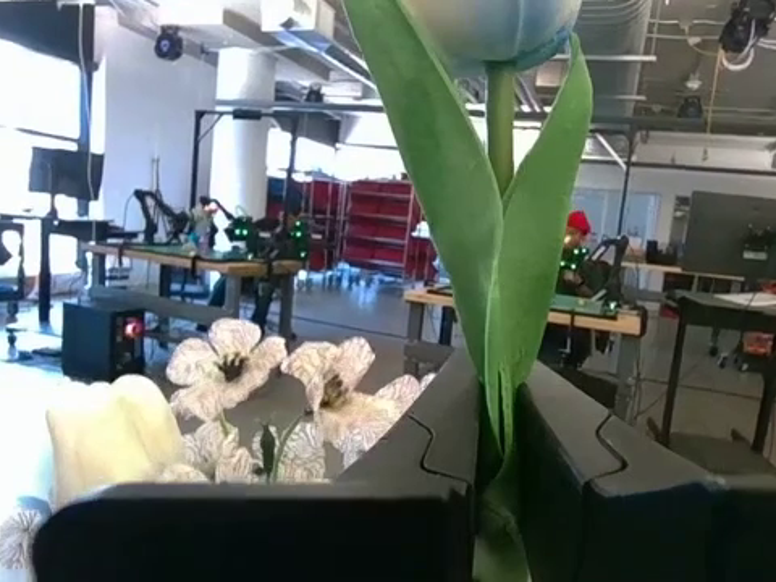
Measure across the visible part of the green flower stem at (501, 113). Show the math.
True size ≈ 2.2 cm
Opposite edges: (501, 63), (501, 193)
Size in pixels = 193 − 63 = 130 px
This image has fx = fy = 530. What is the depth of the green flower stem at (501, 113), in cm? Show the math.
Depth = focal length × true size / size in pixels = 530 × 2.2 / 130 = 9.0 cm
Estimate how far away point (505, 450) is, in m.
0.084
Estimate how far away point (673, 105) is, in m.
4.896
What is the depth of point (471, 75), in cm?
9.0
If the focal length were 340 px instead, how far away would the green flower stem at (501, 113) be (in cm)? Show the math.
Depth = focal length × true size / size in pixels = 340 × 2.2 / 130 = 5.8 cm
